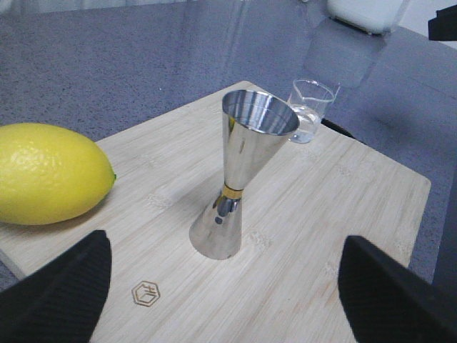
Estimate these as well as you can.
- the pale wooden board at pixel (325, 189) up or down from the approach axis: Down.
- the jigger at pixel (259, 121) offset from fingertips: Right 22 millimeters, up 14 millimeters, forward 120 millimeters.
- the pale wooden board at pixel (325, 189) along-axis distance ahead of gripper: 225 millimeters.
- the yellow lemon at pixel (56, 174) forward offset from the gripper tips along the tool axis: 96 millimeters.
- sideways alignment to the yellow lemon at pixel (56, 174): Left 100 millimeters.
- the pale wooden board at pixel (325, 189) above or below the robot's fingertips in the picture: Above.
